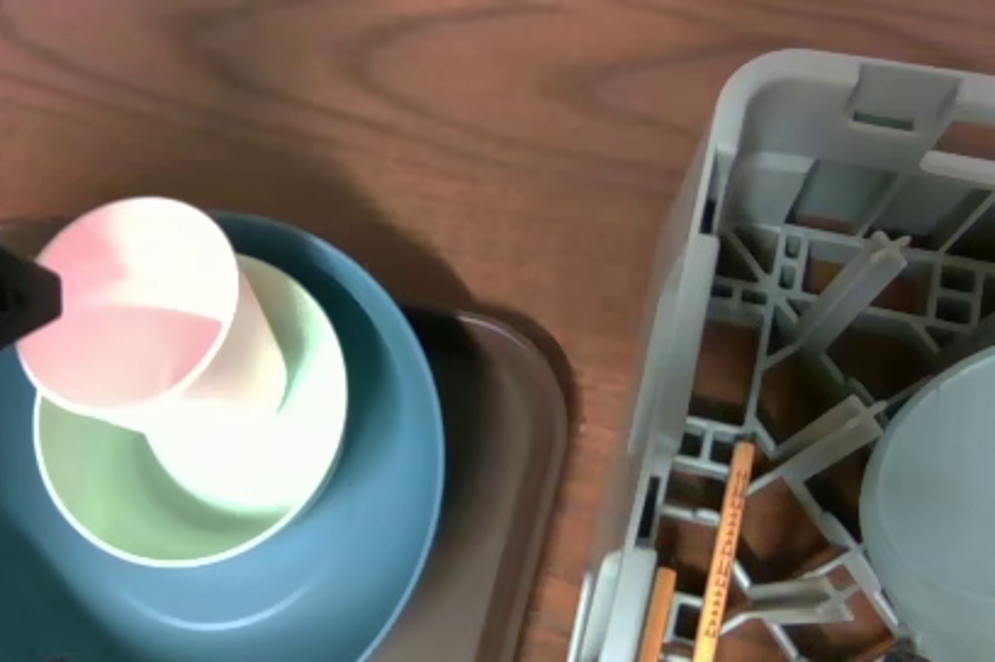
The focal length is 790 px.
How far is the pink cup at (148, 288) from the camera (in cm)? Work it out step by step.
Real size ≈ 7.8 cm
Edge pixels: (145, 198), (154, 429)
Size in the image = √((154 − 145)² + (429 − 198)²) = 231 px
Depth = focal length × real size ÷ size in the image = 790 × 7.8 ÷ 231 = 26.7 cm
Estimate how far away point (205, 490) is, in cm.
32.4
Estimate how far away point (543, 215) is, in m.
0.35
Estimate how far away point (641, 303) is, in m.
0.34
